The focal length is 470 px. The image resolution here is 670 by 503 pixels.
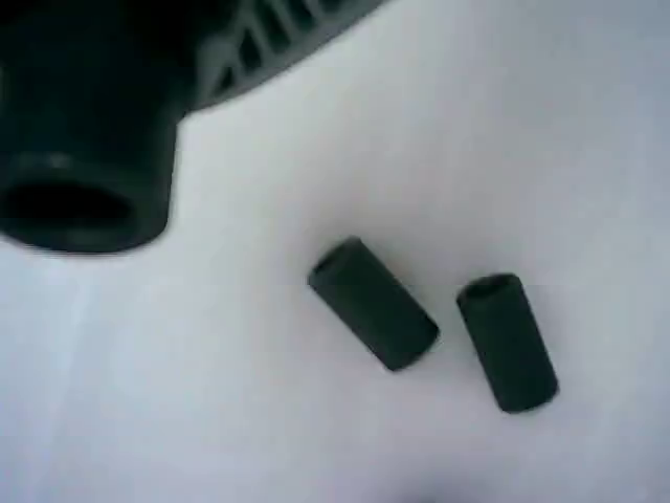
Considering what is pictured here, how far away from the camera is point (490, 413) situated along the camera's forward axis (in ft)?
0.873

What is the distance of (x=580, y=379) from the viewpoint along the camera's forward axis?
273 mm

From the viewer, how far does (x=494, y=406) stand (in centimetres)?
26.8

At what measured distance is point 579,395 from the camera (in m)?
0.271

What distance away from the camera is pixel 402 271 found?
289 mm

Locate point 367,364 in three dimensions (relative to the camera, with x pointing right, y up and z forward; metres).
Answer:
(0.022, -0.069, 0.272)

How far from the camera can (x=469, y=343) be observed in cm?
27.8

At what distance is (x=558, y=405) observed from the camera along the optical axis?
0.269 meters

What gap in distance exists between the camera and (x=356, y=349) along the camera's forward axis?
274 mm

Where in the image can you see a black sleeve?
(374, 304)

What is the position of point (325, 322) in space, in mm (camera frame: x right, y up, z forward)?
(-2, -46, 278)
